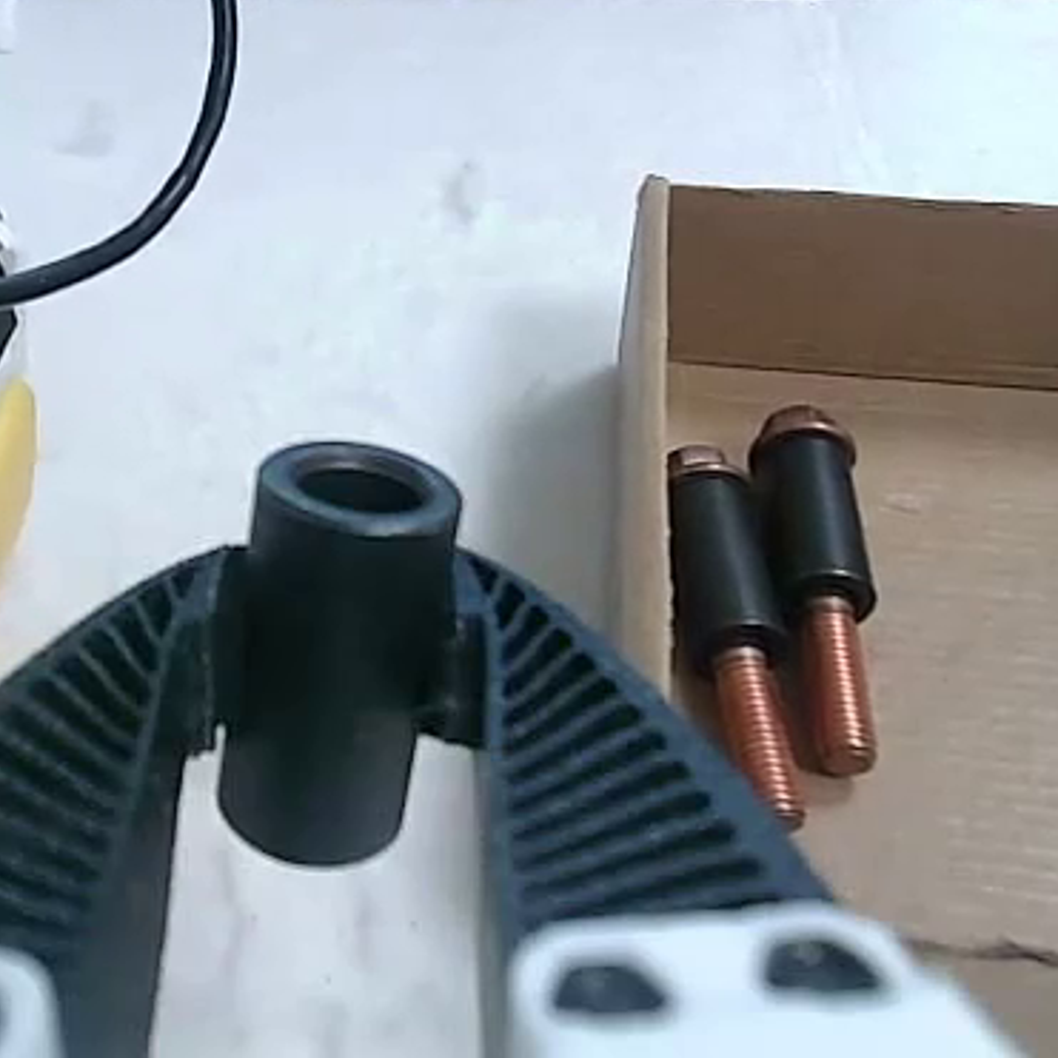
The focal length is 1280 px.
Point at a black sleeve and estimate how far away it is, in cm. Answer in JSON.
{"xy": [332, 700], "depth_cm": 12.8}
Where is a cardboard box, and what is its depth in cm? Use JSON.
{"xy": [925, 275], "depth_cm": 28.9}
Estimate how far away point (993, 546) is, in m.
0.274
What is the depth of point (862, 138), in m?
0.403
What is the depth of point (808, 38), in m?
0.447
